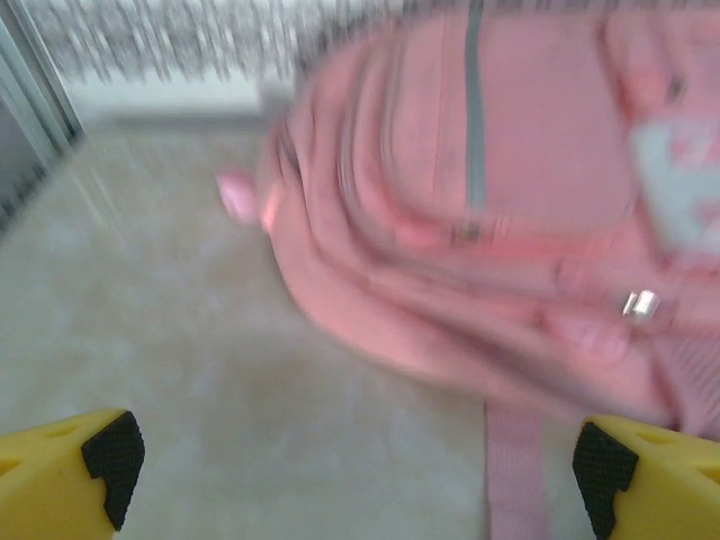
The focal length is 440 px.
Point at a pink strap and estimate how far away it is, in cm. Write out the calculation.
Pixel: (513, 433)
Endpoints: (486, 473), (543, 469)
Span in pixels = sqrt((543 - 486)^2 + (473 - 469)^2) = 57 px
Real span ≈ 2.8 cm
Distance from the camera = focal length * real span / span in pixels = 440 * 2.8 / 57 = 21.6 cm
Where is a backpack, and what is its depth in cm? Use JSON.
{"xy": [448, 199], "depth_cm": 24.2}
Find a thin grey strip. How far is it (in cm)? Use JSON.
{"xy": [476, 117], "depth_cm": 27.9}
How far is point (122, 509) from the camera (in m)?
0.090
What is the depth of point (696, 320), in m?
0.211
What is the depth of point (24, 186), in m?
0.426
